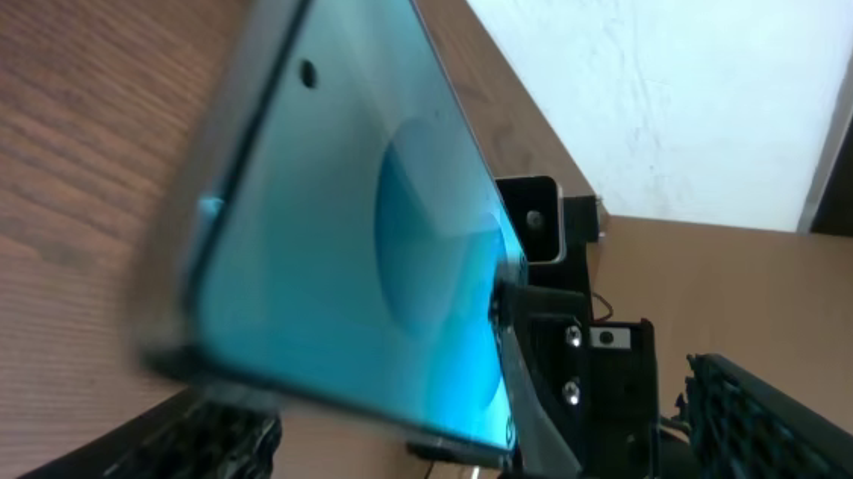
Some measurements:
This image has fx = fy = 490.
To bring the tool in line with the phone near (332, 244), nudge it left.
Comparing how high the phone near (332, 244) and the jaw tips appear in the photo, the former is higher.
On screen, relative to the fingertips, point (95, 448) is lower.
